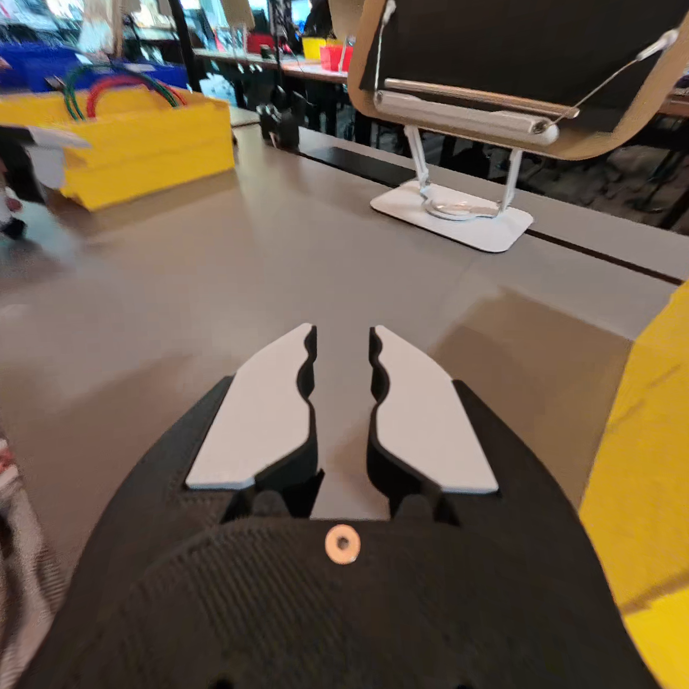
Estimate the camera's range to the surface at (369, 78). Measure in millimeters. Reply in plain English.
The camera sees the surface at (369, 78) at a depth of 365 millimetres.
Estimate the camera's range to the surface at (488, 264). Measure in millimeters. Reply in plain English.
The camera sees the surface at (488, 264) at a depth of 374 millimetres.
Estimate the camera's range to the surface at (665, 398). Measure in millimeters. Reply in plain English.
The camera sees the surface at (665, 398) at a depth of 162 millimetres.
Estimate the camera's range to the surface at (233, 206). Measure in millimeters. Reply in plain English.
The camera sees the surface at (233, 206) at a depth of 458 millimetres.
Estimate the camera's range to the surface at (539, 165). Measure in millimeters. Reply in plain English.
The camera sees the surface at (539, 165) at a depth of 2940 millimetres.
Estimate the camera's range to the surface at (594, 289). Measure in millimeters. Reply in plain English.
The camera sees the surface at (594, 289) at a depth of 346 millimetres.
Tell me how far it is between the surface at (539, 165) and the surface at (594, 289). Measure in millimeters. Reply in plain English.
Straight-line distance, the surface at (539, 165) to the surface at (594, 289): 3551 millimetres.
